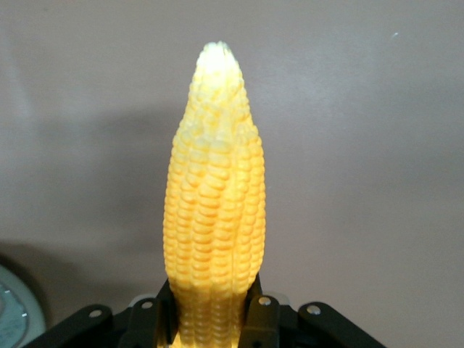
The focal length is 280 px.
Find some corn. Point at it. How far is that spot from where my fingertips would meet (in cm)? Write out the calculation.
Where the fingertips would meet: at (215, 277), depth ~ 16.4 cm
Corn: at (214, 214), depth ~ 10.2 cm
Forward = object depth - fingertip depth = 10.2 - 16.4 = -6.2 cm
Right of the fingertips ~ 0.4 cm
Down from the fingertips ~ -4.6 cm
Distance = sqrt(forward**2 + right**2 + down**2) = sqrt((-6.2)**2 + 0.4**2 + (-4.6)**2) = 7.7 cm
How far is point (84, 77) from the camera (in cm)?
33.1
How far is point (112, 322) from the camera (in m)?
0.11
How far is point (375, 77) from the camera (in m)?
0.34
